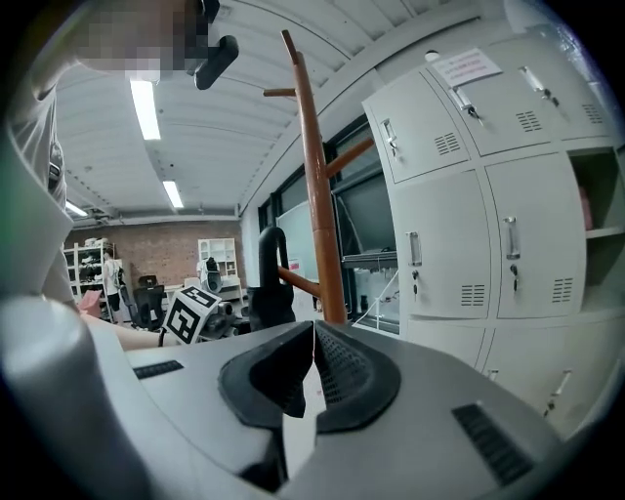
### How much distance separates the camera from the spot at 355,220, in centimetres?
161.2 cm

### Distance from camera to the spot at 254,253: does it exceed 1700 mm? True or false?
true

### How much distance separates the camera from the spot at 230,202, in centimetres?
371.0 cm

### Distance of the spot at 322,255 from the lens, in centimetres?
19.8 cm

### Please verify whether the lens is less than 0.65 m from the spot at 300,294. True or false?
false

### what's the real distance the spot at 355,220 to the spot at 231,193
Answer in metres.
3.147 m

